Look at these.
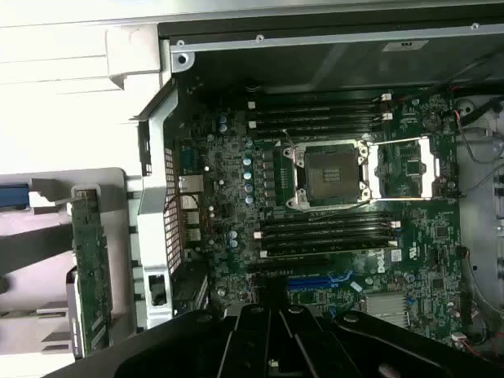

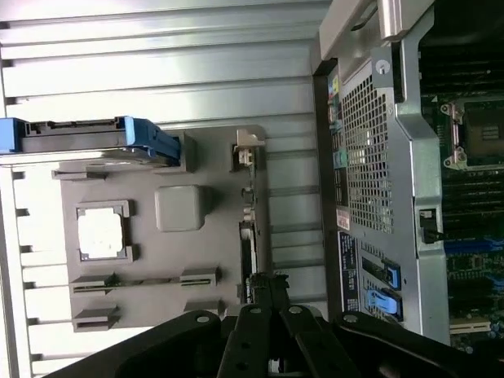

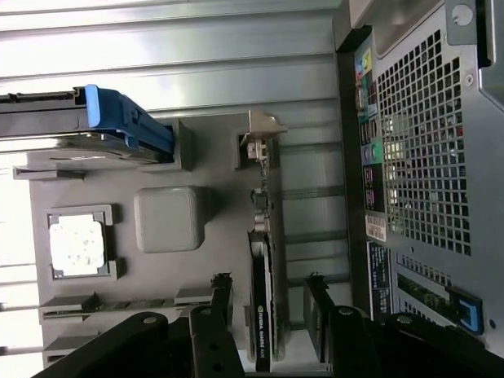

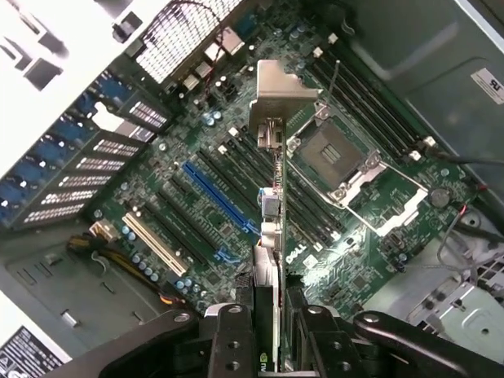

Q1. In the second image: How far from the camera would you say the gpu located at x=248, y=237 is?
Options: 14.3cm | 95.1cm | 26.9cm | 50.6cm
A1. 26.9cm

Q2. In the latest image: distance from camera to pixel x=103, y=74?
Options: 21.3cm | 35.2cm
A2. 21.3cm

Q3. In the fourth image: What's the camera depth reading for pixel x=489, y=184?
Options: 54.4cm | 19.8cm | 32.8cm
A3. 32.8cm

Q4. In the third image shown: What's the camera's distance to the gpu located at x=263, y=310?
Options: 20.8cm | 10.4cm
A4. 20.8cm

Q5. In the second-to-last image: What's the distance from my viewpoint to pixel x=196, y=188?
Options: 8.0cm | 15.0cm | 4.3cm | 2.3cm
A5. 15.0cm

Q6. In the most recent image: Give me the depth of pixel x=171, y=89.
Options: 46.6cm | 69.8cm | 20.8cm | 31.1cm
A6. 31.1cm

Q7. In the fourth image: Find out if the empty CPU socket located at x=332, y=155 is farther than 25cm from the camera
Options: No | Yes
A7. Yes

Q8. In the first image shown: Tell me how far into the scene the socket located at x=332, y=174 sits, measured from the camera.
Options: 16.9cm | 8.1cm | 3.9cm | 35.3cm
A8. 35.3cm

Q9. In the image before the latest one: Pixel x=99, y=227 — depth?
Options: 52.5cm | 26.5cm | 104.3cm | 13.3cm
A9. 26.5cm

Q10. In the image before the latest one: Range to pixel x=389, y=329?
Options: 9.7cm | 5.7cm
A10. 9.7cm

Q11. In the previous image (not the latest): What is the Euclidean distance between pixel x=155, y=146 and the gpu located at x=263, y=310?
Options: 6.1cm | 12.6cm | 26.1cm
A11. 12.6cm

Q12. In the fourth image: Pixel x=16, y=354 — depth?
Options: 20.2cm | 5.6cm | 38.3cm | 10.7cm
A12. 20.2cm

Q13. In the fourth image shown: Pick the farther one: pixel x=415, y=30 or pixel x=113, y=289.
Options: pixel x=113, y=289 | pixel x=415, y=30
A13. pixel x=113, y=289

